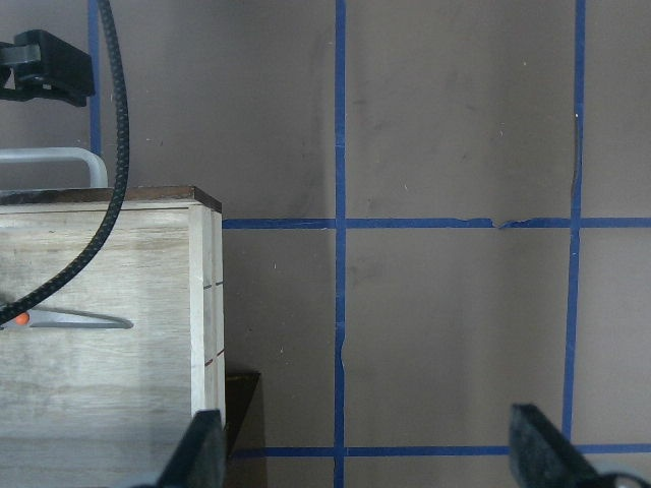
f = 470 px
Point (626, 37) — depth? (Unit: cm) 46.5 cm
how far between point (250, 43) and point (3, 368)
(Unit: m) 0.356 m
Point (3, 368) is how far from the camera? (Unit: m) 0.360 m
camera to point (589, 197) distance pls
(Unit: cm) 47.7 cm
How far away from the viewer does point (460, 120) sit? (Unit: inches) 18.5 in
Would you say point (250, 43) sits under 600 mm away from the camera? yes
